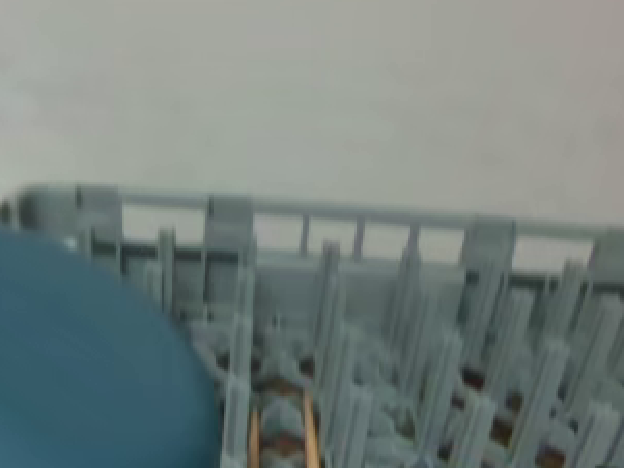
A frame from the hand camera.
which is deeper the spot at (430, 112) or the spot at (52, 338) Answer: spot at (430, 112)
Can you measure the spot at (423, 311) to the spot at (154, 377)? (Unit: inches) Digits only. Answer: 9.5
how far apart the spot at (430, 127) and the spot at (295, 336)
(Unit: inches) Digits only. Answer: 9.5
please estimate depth for the spot at (295, 336)
(Unit: inches) Digits only. Answer: 18.6
Depth reading at the spot at (423, 311)? (Unit: inches) Digits only. Answer: 18.7
What distance is the spot at (430, 127) from the camera at? (Unit: inches) Digits only. Answer: 23.9
Tell me: the spot at (154, 377) or the spot at (349, 15), which is nearer the camera? Answer: spot at (154, 377)
